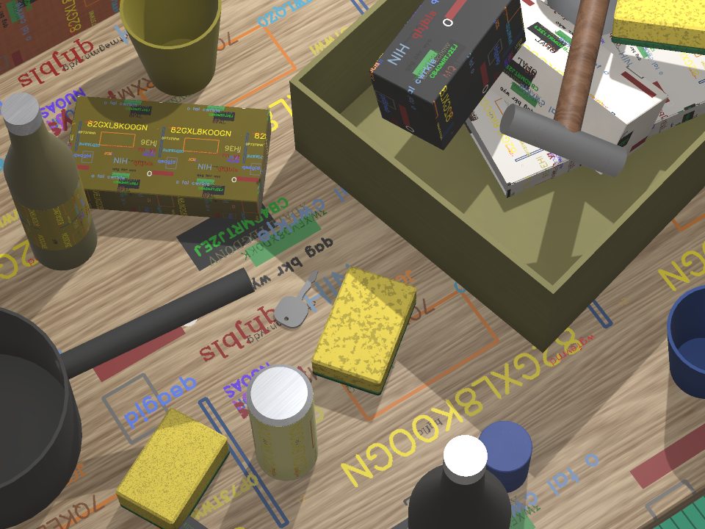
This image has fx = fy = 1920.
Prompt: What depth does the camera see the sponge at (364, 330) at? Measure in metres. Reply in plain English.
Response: About 1.65 metres from the camera.

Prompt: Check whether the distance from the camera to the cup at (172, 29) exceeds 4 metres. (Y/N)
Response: N

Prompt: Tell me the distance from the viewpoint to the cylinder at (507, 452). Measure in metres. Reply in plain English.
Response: Close to 1.57 metres.

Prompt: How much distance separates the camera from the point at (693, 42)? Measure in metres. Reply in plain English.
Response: About 1.67 metres from the camera.

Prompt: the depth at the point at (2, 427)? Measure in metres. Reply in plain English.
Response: I'd estimate 1.64 metres.

